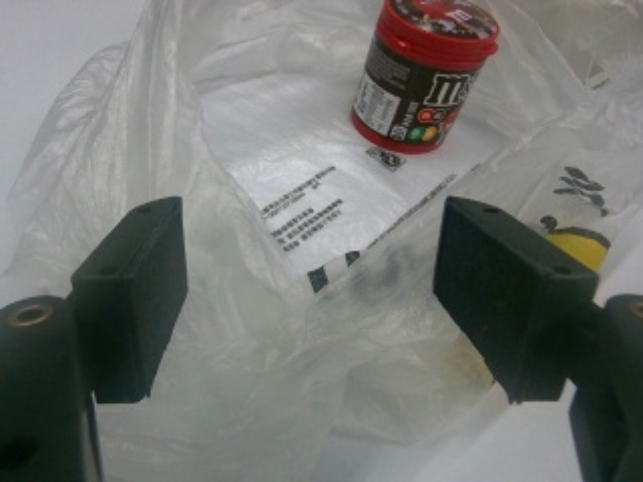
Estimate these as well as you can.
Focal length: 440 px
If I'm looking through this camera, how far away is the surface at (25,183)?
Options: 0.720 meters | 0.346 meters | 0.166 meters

0.166 meters

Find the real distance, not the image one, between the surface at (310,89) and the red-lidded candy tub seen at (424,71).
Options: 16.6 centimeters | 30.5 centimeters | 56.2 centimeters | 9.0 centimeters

9.0 centimeters

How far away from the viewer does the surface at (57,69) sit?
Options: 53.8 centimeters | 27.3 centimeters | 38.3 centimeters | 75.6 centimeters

27.3 centimeters

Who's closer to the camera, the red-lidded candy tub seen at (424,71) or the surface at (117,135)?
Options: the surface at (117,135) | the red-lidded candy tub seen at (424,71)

the surface at (117,135)

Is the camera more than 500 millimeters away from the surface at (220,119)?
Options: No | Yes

No

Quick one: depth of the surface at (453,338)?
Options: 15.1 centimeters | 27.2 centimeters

15.1 centimeters

